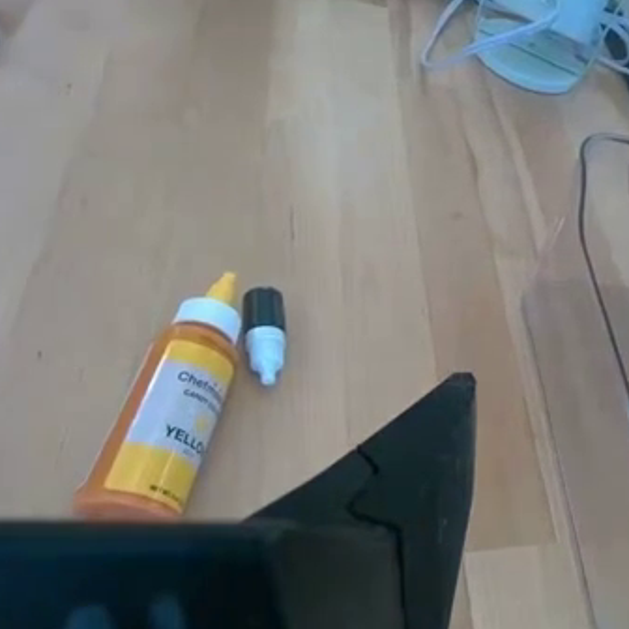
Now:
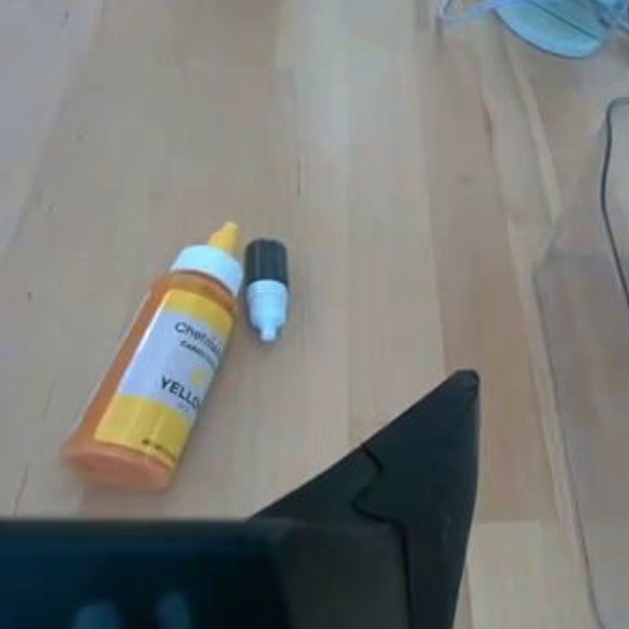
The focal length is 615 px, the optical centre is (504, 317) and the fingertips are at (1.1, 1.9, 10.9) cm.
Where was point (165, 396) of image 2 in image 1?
[170, 444]
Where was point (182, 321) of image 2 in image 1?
[184, 370]
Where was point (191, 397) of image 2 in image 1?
[196, 443]
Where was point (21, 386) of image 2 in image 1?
[34, 440]
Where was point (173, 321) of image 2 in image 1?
[175, 370]
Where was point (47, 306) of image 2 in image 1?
[57, 362]
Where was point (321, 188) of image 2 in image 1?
[313, 233]
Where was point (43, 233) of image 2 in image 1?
[50, 294]
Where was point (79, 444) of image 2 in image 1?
[90, 493]
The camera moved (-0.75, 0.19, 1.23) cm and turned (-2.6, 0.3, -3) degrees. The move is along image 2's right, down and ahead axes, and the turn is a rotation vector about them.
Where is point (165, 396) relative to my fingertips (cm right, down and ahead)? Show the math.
Match in image 1: (170, 444)
Lens distortion: small
Corrected for the turn = (170, 444) rotated by (2.6, -0.3, 3) degrees = (163, 398)
Disparity in x = 163 - 165 = -2 px, too small to triangulate
Depth by eye: about 21.3 cm
Right of the camera: about -11.9 cm
Down from the camera: about 2.8 cm
From the fingertips = (right, down, depth) - fingertips = (-11.9, 2.8, 21.3) - (1.1, 1.9, 10.9) = (-13.0, 0.9, 10.4) cm
Between the fingers? no
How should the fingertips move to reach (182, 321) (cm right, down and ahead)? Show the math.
Match in image 1: (184, 370)
Lens distortion: small
Corrected for the turn = (184, 370) rotated by (2.6, -0.3, 3) degrees = (179, 325)
Disparity in y = 325 - 321 = 4 px, too small to triangulate
Depth by eye: about 22.9 cm
Right of the camera = (x - centre x) * depth / focal length = (182 - 504) * 22.9 / 615 = -12.0 cm
Down from the camera = (y - centre y) * depth / focal length = (321 - 317) * 22.9 / 615 = 0.1 cm
From the fingertips = (right, down, depth) - fingertips = (-12.0, 0.1, 22.9) - (1.1, 1.9, 10.9) = (-13.1, -1.8, 12.0) cm
Between the fingers? no
